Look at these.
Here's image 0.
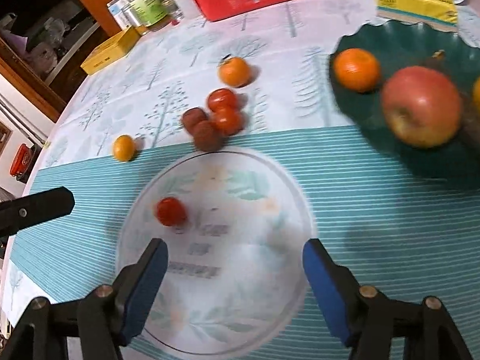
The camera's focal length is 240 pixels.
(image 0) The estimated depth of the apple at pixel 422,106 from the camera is 126 millimetres.
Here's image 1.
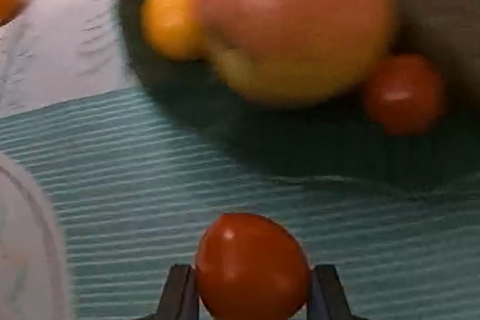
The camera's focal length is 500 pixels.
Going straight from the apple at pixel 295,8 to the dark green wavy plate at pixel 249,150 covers 46 millimetres.
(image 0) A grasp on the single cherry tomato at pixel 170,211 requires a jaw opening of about 32 millimetres.
